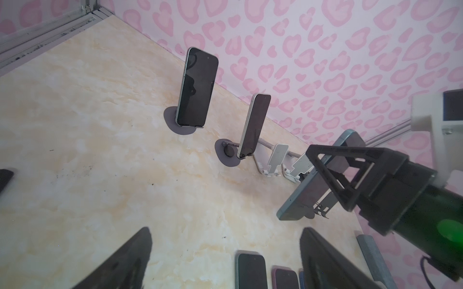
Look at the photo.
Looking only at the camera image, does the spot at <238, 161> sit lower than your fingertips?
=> no
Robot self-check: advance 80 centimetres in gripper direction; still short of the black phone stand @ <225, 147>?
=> no
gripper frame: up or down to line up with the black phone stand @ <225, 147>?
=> down
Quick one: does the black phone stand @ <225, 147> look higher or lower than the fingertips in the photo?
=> higher
